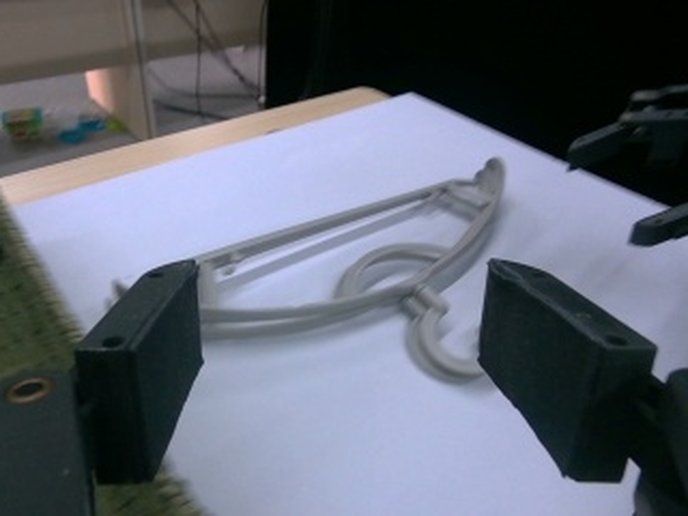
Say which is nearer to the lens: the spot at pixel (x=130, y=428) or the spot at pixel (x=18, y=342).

The spot at pixel (x=130, y=428) sits closer.

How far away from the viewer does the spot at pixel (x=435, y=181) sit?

The depth is 547 millimetres.

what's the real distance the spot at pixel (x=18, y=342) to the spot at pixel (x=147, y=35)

Around 1540 millimetres.

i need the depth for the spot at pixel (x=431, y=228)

Its depth is about 477 millimetres.

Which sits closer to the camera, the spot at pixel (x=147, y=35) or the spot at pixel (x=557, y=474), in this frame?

The spot at pixel (x=557, y=474), it seems.

